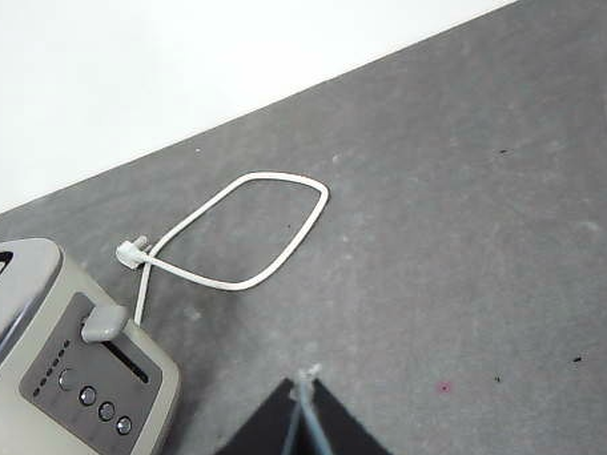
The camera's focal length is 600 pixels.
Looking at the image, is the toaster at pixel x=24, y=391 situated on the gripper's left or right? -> Compared with the jaws, the toaster at pixel x=24, y=391 is off to the left.
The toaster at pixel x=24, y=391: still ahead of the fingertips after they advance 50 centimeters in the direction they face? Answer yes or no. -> No
